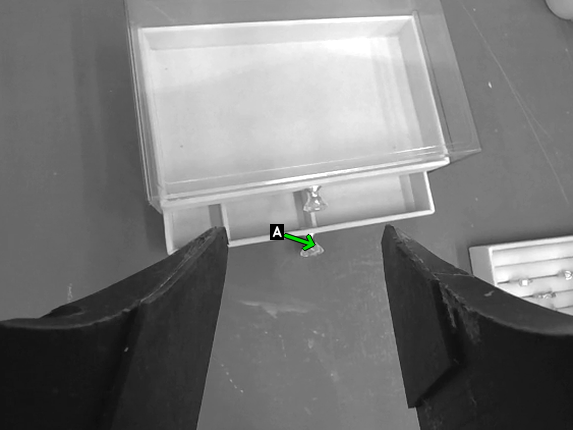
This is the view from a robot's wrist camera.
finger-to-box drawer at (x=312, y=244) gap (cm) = 18.8
